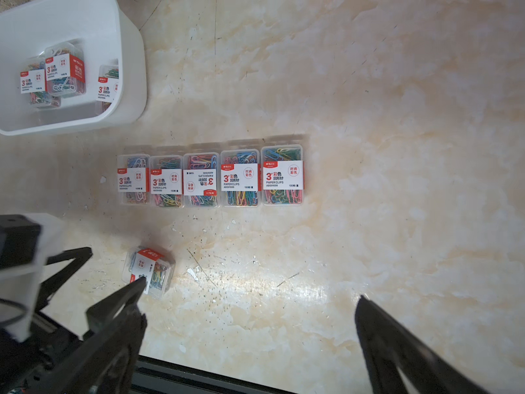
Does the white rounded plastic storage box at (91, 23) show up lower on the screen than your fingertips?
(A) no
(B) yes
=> (A)
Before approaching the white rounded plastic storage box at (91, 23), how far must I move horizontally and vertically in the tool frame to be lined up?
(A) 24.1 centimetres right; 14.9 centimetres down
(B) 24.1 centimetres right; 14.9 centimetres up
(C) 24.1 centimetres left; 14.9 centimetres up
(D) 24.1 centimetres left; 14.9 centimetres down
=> (C)
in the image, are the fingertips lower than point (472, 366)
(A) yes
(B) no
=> (B)
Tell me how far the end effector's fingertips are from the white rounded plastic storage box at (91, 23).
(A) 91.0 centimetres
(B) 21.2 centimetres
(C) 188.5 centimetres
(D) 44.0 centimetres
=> (D)
